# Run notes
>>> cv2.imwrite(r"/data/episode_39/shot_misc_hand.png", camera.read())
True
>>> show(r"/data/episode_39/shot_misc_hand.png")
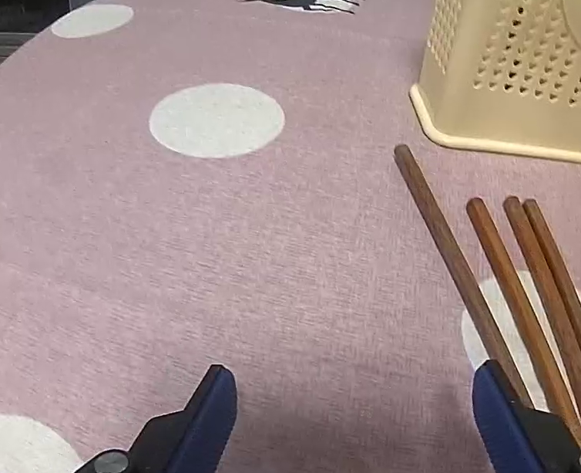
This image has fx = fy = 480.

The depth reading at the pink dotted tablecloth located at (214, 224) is 7.3 inches.
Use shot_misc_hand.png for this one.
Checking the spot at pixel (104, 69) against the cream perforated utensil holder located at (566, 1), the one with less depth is the cream perforated utensil holder located at (566, 1).
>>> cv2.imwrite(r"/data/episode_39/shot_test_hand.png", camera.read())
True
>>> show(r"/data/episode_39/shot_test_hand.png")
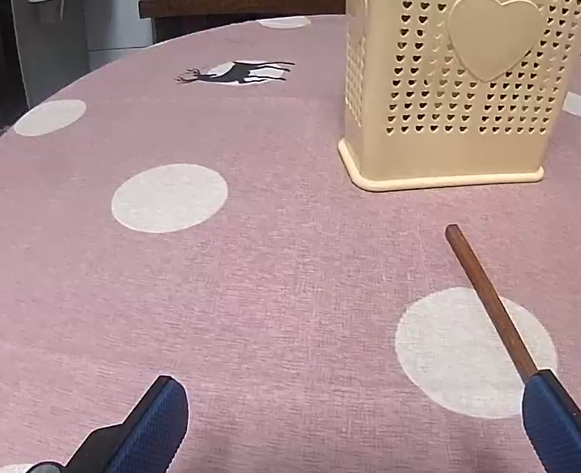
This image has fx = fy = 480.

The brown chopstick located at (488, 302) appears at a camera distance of 7.7 inches.
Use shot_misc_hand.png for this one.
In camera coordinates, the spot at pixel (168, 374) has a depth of 5.6 inches.
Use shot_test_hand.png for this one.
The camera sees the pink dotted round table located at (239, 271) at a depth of 8.7 inches.
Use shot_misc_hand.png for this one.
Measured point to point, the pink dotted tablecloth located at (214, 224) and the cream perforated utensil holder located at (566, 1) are 7.2 inches apart.
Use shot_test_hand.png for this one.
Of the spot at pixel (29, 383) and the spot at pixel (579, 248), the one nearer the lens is the spot at pixel (29, 383).
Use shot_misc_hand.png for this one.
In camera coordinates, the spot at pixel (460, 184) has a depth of 8.4 inches.
